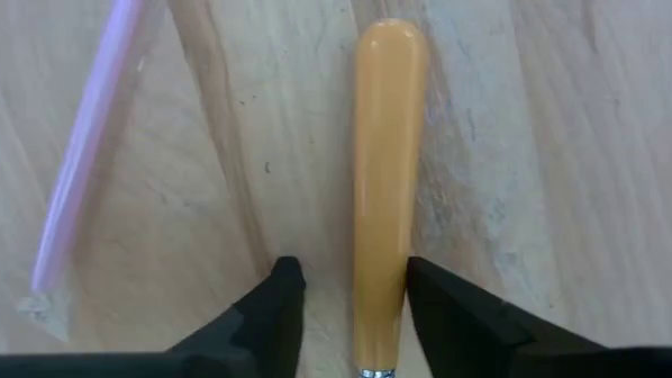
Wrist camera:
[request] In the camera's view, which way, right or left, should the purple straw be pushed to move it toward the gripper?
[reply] right
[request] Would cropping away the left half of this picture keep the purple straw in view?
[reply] no
